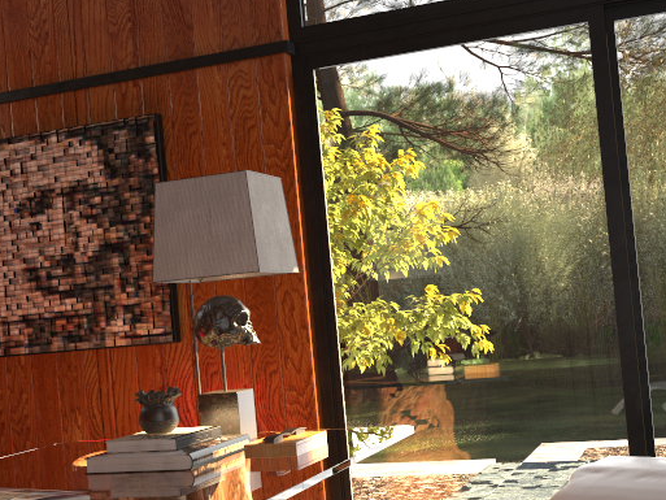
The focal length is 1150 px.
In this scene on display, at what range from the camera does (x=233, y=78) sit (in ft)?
14.1

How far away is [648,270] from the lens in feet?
13.0

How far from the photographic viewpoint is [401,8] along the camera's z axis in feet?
13.7

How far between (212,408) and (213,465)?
1.59ft

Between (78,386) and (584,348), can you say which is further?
(78,386)

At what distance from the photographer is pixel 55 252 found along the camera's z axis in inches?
174

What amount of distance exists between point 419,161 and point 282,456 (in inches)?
66.8

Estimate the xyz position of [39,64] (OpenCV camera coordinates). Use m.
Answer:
(-1.17, -0.74, 4.55)

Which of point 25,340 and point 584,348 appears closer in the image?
point 584,348

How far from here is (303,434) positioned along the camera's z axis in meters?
2.90

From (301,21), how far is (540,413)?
1.66m

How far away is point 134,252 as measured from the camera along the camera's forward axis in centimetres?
433

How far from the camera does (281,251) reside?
3210 millimetres

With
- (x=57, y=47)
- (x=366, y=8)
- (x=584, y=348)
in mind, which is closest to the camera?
(x=584, y=348)

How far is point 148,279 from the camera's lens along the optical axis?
170 inches

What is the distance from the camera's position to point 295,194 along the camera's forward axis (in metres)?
4.21

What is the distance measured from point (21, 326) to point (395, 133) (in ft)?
5.41

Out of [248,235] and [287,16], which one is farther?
[287,16]

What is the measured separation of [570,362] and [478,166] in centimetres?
75

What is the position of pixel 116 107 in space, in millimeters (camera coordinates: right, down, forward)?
(-843, -555, 4446)

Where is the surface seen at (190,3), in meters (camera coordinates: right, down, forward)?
(-0.54, -0.93, 4.36)

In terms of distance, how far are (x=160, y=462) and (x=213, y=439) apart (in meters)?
0.26

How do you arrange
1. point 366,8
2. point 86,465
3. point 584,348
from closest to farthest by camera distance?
point 86,465, point 584,348, point 366,8
